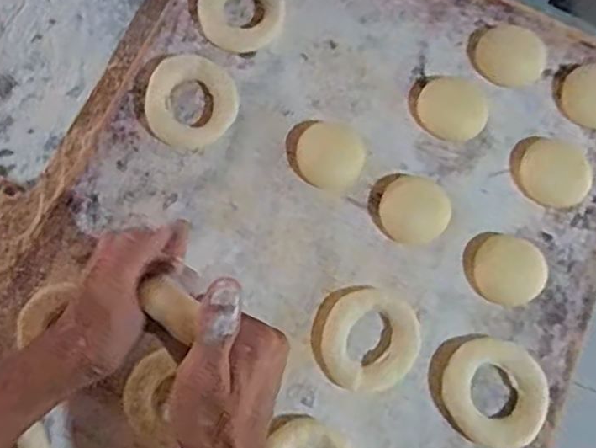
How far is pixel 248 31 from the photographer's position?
21.26 inches

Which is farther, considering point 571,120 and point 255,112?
point 571,120

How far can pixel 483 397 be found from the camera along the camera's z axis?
523mm

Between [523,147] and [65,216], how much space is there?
0.392 metres

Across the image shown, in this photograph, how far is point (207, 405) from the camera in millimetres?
341

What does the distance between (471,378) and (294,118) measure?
24.6cm

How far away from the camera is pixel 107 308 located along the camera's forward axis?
35.7cm

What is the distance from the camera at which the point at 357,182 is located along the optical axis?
1.764ft

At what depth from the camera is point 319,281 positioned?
0.515 metres

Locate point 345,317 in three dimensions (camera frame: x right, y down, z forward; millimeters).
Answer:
(33, 71, 501)

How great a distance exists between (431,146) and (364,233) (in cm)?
9.9

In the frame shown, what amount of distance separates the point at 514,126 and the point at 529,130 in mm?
15

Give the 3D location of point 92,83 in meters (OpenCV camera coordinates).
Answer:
(-0.183, -0.125, 0.530)

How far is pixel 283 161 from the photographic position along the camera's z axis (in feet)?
1.721

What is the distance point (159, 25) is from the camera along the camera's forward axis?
52.8cm

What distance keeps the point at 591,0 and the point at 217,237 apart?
1364 mm

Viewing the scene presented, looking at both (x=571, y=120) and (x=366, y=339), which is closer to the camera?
(x=366, y=339)

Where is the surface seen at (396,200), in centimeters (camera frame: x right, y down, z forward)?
(7.7, -2.0, 54.0)

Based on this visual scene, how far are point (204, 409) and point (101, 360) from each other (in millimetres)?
71

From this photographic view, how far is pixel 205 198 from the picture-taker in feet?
1.655
